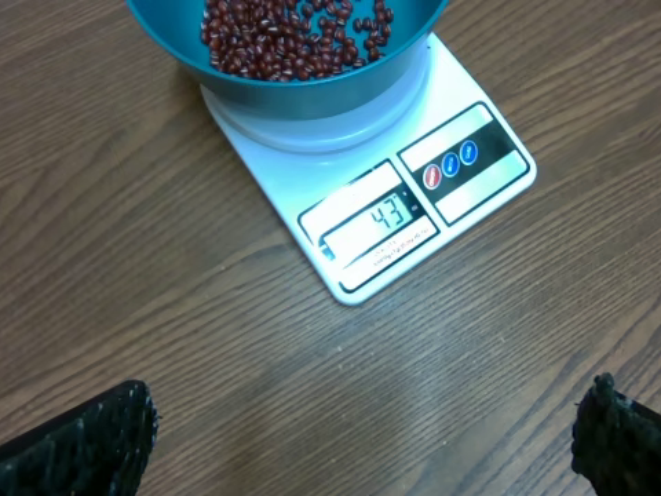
**Question:** The blue bowl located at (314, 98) — left of the gripper or not?
**Answer:** yes

**Question:** How far to go forward till I'm level with the display located at (379, 221) in cm?
**Answer:** 17.6 cm

**Question:** To get the blue bowl straight ahead of the gripper, up or down in its camera view?
**Answer:** up

**Question:** distance gripper fingertips→the scale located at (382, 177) in cm?
**Answer:** 19.2 cm

**Question:** What forward advance puts the fingertips level with the blue bowl in cm?
**Answer:** 15.1 cm

**Question:** L/R offset to the display located at (379, 221) from the tips in cm?
**Answer:** right by 0.4 cm

